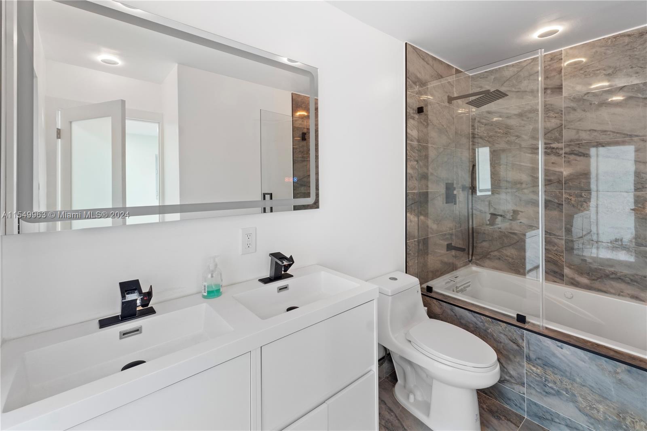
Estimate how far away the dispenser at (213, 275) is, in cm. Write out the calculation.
Edge pixels: (213, 257), (211, 298)
Physical size ≈ 17.7 cm
Apparent size = √((213 - 211)² + (298 - 257)²) = 41 px
Focal length ≈ 270 px
Depth = focal length × physical size / apparent size = 270 × 17.7 / 41 = 116.6 cm
